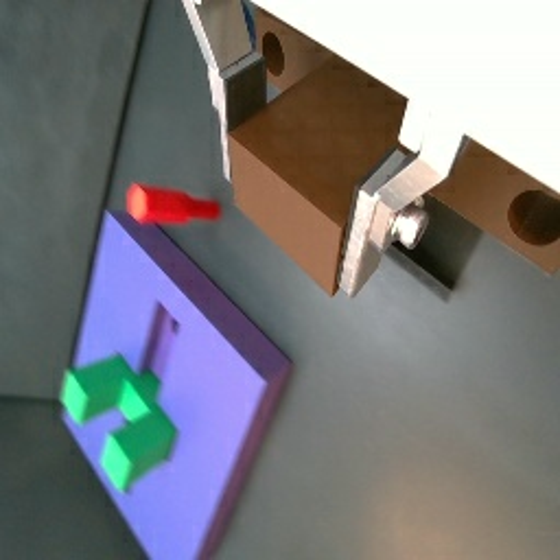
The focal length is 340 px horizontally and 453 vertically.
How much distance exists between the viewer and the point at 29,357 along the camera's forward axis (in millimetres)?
499

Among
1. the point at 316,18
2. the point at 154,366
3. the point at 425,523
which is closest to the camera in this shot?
the point at 316,18

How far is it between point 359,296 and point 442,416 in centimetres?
9.7

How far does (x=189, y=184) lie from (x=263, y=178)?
25.9 centimetres

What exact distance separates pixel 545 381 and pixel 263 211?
0.736ft

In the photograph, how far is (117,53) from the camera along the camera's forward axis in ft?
1.301

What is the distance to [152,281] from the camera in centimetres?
34.7

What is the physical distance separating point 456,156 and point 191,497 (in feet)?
1.110

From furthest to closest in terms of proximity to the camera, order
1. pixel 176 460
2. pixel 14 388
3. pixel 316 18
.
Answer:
pixel 14 388
pixel 176 460
pixel 316 18

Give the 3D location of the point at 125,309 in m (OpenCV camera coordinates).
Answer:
(-0.160, 0.022, 0.371)

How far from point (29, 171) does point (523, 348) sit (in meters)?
0.527

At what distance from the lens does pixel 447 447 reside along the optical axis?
27.1 centimetres

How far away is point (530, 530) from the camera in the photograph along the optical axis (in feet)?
0.812

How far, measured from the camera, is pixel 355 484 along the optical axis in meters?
0.312

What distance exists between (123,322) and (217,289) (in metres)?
0.110

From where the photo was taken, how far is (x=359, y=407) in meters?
0.305

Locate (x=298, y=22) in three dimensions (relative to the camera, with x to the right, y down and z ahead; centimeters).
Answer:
(0.6, -4.6, 8.0)

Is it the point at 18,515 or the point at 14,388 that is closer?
the point at 18,515

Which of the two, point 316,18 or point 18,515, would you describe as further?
point 18,515

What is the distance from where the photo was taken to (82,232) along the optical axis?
1.501ft

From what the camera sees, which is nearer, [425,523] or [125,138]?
[425,523]

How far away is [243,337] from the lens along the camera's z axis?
322 millimetres

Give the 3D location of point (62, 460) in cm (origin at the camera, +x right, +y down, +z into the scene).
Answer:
(-30.4, 19.3, 48.9)
